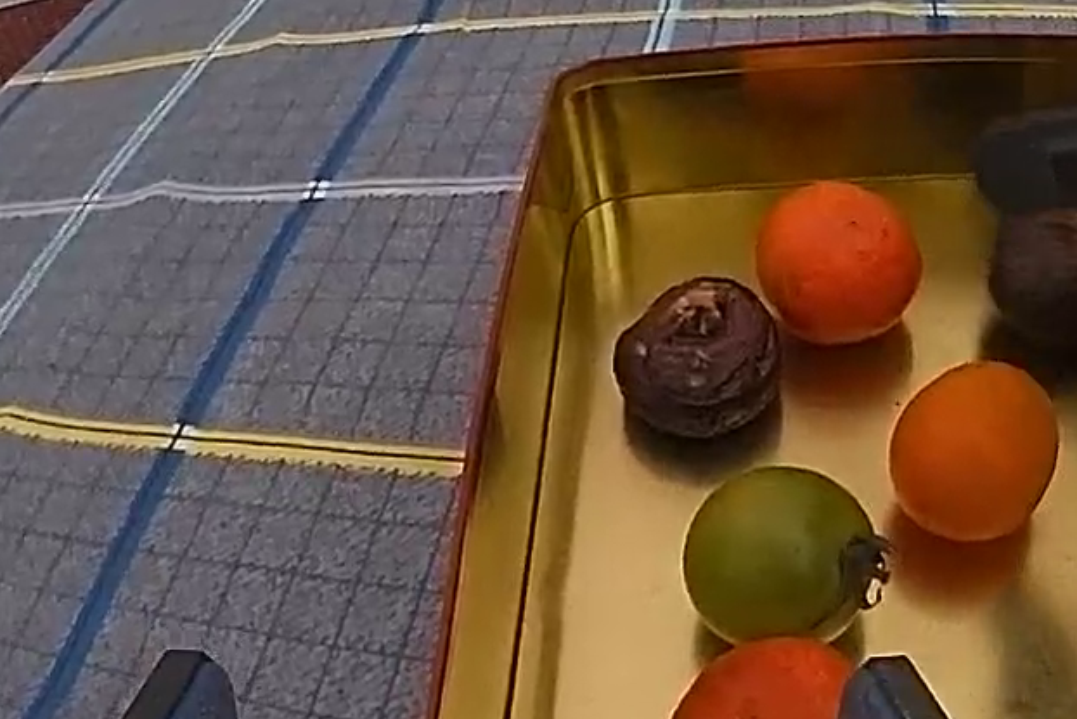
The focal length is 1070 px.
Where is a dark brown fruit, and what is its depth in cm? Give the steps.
Pixel: (695, 366)
Edges: (626, 398), (776, 323)
Size in pixels = √((776 − 626)² + (398 − 323)²) = 168 px
Real size ≈ 3.9 cm
Distance = focal length × real size ÷ size in pixels = 1070 × 3.9 ÷ 168 = 24.8 cm
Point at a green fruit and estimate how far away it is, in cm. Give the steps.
Pixel: (781, 555)
Edges: (683, 559), (884, 543)
Size in pixels = √((884 − 683)² + (559 − 543)²) = 202 px
Real size ≈ 3.7 cm
Distance = focal length × real size ÷ size in pixels = 1070 × 3.7 ÷ 202 = 19.6 cm
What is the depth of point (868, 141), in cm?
28.5
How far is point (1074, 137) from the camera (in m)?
0.180
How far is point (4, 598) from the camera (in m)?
0.254
